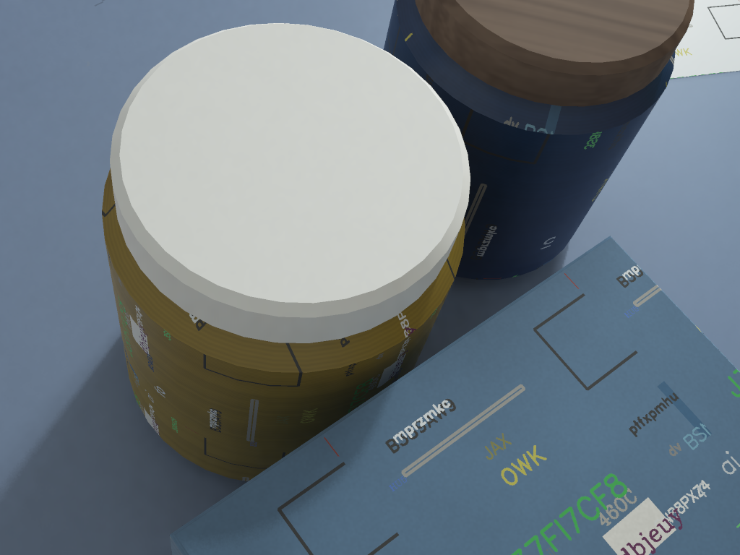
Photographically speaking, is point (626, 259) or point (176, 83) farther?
point (626, 259)

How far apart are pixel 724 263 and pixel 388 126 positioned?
0.17 metres

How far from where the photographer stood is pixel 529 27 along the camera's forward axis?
0.22 meters

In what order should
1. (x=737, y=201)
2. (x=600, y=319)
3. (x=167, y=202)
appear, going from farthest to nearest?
(x=737, y=201)
(x=600, y=319)
(x=167, y=202)

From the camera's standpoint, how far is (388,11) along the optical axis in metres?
0.35

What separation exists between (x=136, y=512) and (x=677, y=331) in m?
0.14

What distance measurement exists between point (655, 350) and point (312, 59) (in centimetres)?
9.7

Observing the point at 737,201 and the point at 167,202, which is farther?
the point at 737,201

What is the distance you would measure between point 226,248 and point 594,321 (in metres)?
0.08

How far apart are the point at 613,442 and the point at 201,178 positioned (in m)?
0.10

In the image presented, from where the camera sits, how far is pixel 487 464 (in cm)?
19.0

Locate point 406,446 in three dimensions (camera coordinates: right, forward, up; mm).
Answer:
(7, 189, -33)

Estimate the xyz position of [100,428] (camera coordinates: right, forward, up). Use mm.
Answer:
(-72, 259, -41)

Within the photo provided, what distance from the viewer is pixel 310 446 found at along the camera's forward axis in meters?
0.19

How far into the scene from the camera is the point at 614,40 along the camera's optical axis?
0.22 m

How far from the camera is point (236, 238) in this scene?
180mm

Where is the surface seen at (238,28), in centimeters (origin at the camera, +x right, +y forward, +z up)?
(-2.8, 20.5, 5.3)

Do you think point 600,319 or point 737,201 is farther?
point 737,201

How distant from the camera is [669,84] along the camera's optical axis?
0.35m

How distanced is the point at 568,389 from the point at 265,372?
63 mm

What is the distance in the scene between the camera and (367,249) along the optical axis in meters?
0.18

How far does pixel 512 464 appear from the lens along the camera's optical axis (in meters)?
0.19

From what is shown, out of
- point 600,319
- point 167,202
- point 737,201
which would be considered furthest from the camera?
point 737,201
